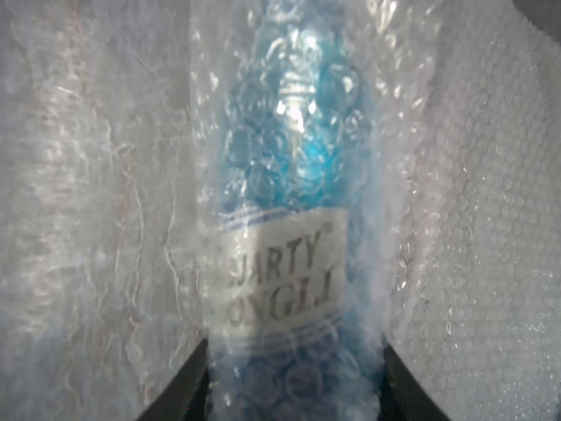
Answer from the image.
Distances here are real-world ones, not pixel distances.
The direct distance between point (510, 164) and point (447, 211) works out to 6.8 cm.
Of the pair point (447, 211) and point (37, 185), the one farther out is point (447, 211).
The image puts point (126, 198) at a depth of 9.3 cm.
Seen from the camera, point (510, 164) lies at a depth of 15.2 cm.
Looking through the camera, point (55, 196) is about 8.6 cm away.
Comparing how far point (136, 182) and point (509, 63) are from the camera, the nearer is point (136, 182).
